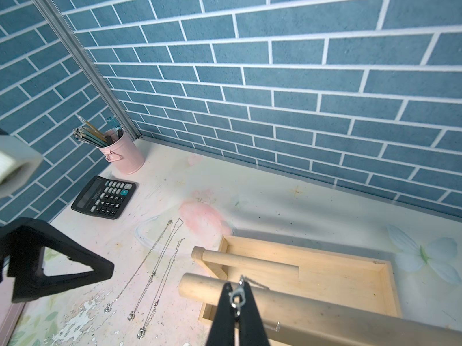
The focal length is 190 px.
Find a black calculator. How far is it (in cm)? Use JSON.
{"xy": [104, 196], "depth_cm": 58.2}
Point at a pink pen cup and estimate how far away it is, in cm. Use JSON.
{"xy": [122, 153], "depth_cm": 59.8}
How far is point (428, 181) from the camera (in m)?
0.376
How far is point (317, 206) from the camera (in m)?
0.455
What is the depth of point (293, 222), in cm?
44.3
